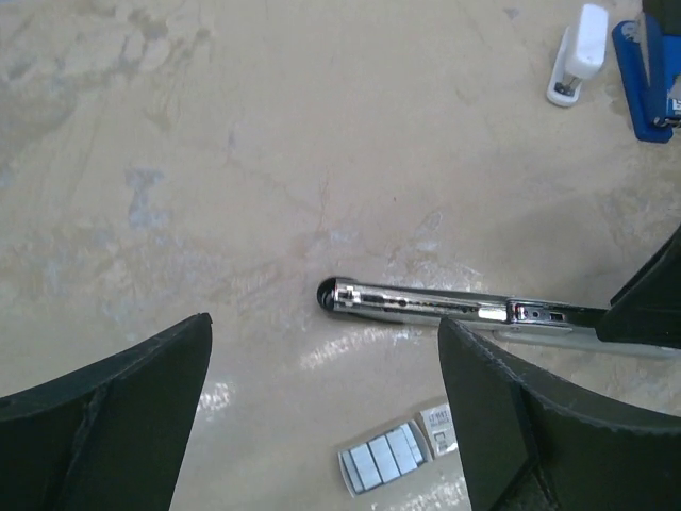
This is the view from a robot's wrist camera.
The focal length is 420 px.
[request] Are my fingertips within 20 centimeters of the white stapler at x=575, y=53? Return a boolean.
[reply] false
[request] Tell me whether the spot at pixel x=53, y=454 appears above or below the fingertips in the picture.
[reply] below
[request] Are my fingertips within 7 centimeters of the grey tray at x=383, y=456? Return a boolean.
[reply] false
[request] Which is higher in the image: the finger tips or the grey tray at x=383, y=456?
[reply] the finger tips
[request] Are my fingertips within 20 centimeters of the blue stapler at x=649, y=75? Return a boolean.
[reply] false
